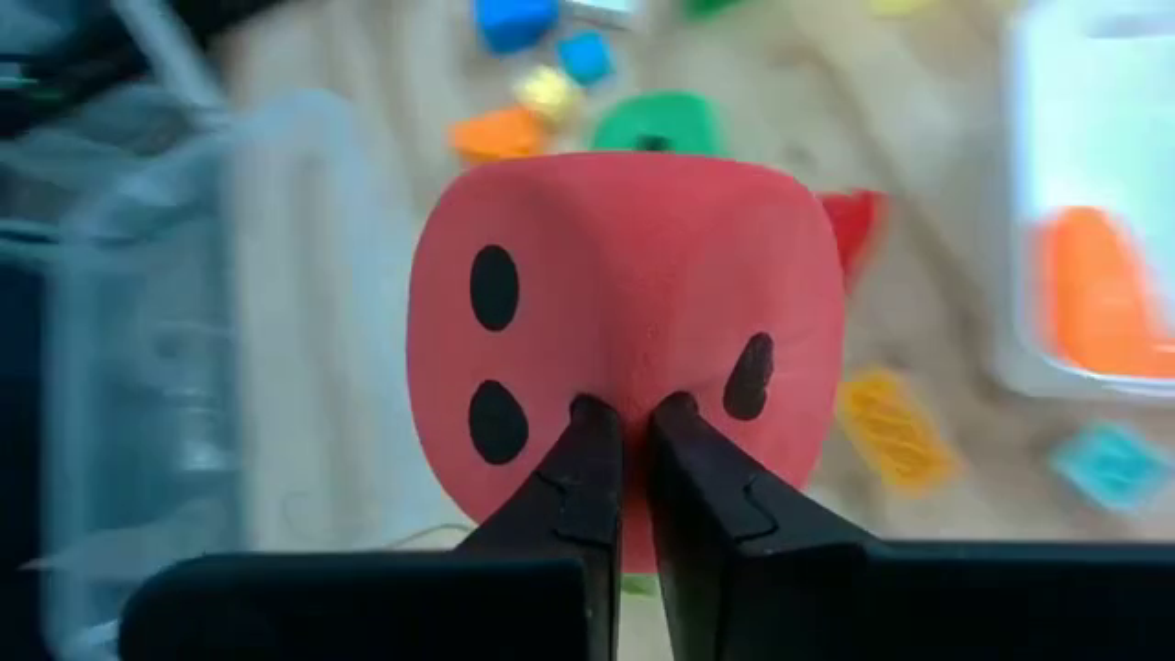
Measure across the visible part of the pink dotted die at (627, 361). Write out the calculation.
Physical size ≈ 10.4 cm
Opposite edges: (408, 352), (839, 371)
Apparent size = √((839 − 408)² + (371 − 352)²) = 431 px
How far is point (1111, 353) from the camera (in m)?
0.281
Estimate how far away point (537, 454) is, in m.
0.119
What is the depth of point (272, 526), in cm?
42.3
